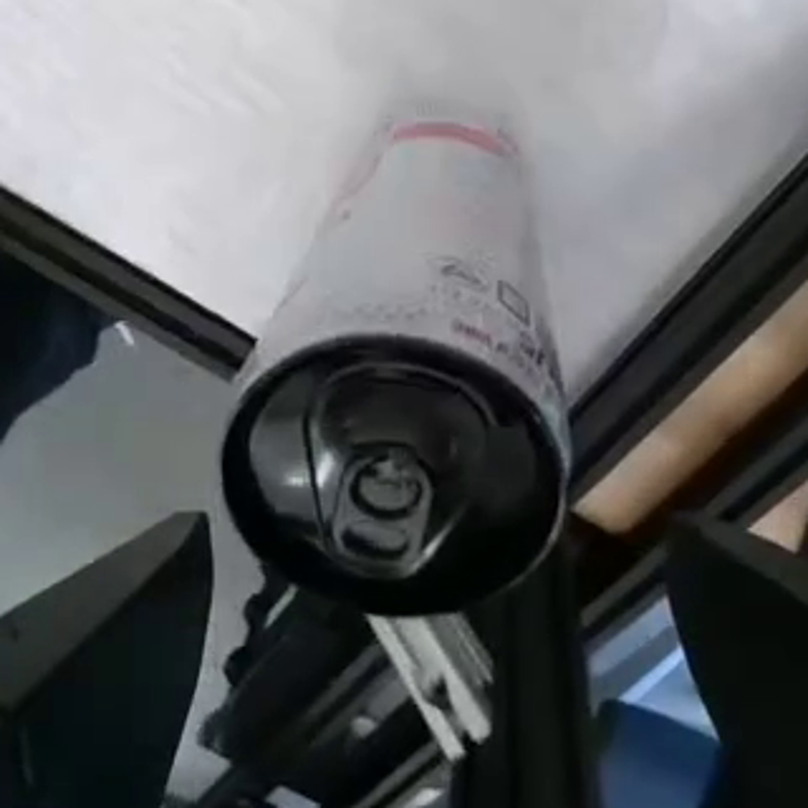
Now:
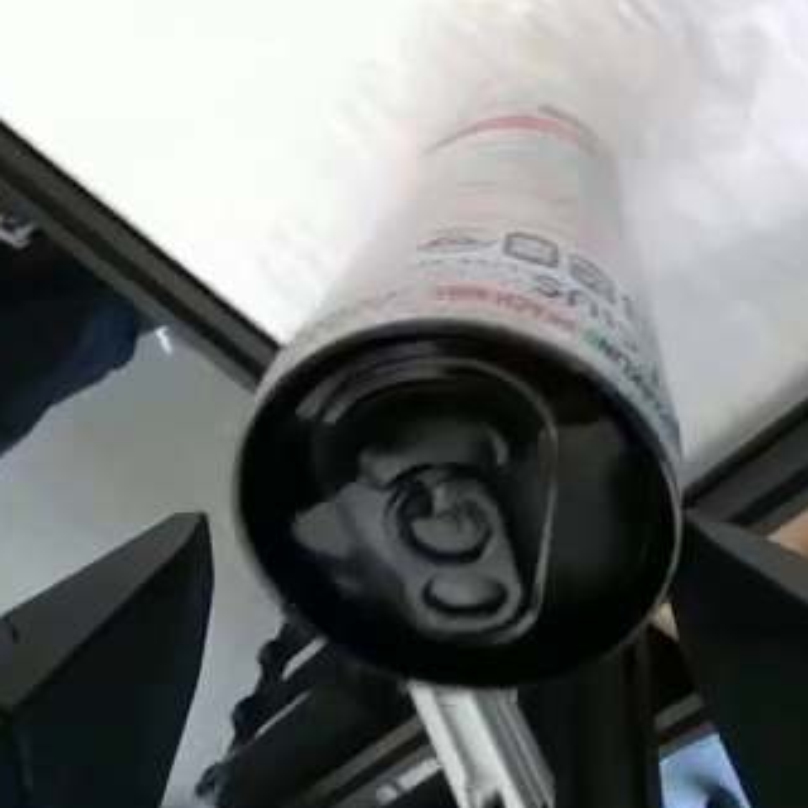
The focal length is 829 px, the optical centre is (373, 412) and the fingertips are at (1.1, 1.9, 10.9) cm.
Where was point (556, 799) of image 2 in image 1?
[488, 677]
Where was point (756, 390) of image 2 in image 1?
[615, 318]
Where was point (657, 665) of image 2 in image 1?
[580, 567]
